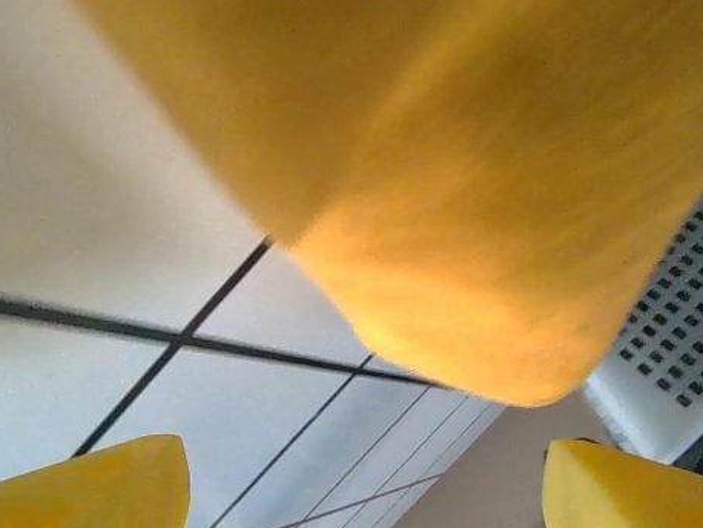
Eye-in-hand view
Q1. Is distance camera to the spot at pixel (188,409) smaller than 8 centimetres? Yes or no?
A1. No.

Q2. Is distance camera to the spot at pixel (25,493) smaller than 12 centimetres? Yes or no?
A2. Yes.

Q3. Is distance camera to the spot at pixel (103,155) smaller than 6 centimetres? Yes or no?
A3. No.

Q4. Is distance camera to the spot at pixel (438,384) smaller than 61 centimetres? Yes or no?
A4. Yes.

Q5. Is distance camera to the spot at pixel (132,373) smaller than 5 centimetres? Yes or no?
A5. No.

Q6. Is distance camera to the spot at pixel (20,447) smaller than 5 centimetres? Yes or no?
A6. No.

